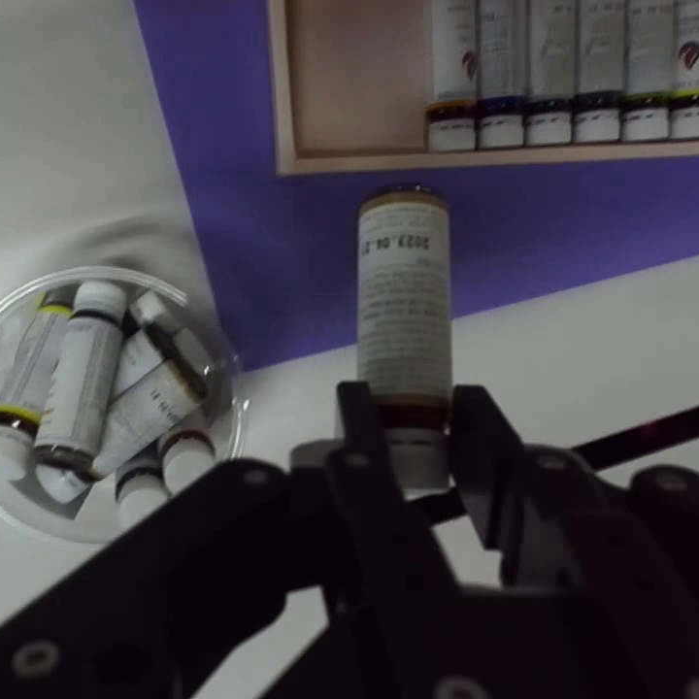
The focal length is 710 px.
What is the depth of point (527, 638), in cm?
8.8
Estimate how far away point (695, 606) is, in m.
0.084
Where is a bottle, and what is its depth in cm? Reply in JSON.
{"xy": [402, 224], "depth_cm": 18.5}
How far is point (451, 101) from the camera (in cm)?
32.8
